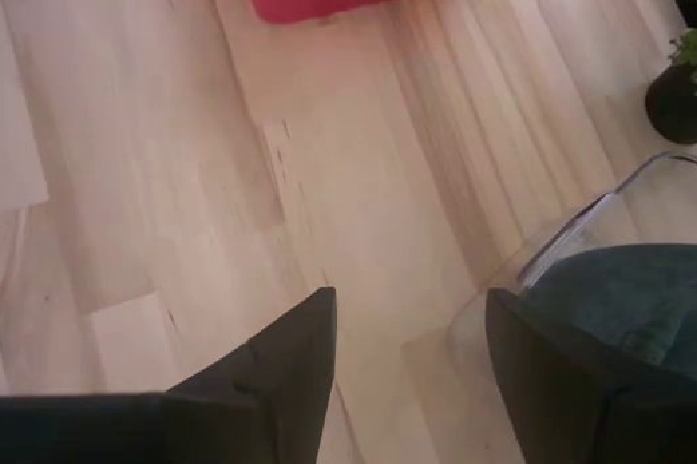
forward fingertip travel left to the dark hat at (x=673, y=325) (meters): 0.078
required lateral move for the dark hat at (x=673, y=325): right
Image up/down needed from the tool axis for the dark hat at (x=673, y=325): down
